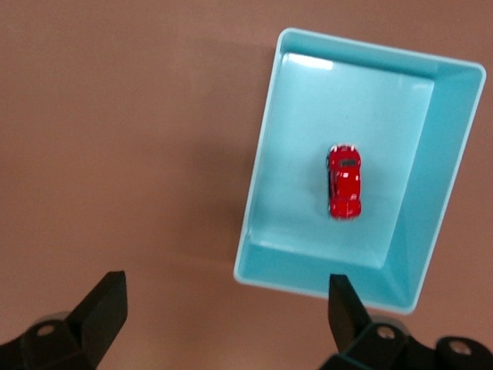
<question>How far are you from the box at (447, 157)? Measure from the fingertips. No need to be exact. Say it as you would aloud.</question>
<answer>Thirty-seven centimetres</answer>
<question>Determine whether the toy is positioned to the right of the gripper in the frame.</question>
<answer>Yes</answer>
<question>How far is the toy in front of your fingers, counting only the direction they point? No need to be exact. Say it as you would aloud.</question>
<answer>Thirty centimetres</answer>
